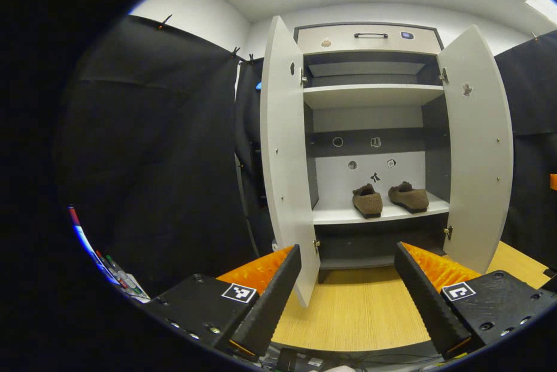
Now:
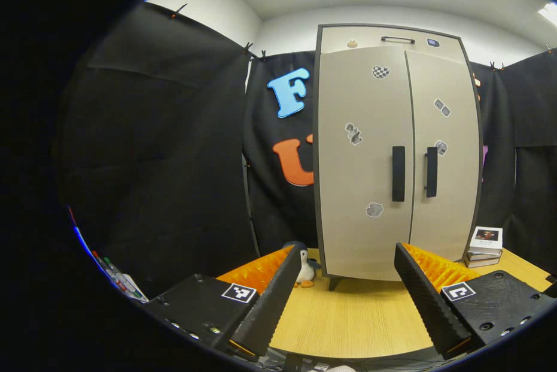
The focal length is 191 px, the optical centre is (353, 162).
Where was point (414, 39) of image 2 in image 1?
[387, 33]
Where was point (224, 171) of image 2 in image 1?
[218, 172]
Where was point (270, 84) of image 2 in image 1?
[259, 86]
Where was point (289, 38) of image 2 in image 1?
[276, 40]
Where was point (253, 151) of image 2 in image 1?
[245, 152]
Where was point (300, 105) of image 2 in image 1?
hidden
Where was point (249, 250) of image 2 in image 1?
[247, 247]
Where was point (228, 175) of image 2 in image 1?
[223, 176]
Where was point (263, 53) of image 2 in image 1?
[251, 56]
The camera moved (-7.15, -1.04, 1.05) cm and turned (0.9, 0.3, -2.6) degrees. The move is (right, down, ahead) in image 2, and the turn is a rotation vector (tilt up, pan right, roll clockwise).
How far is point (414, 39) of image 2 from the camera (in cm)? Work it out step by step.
Match in image 1: (387, 33)
Lens distortion: too large to triangulate
Estimated depth ≈ 53.2 cm
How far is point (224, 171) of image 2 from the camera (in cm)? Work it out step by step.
Match in image 1: (218, 172)
Lens distortion: too large to triangulate
Estimated depth ≈ 95.0 cm
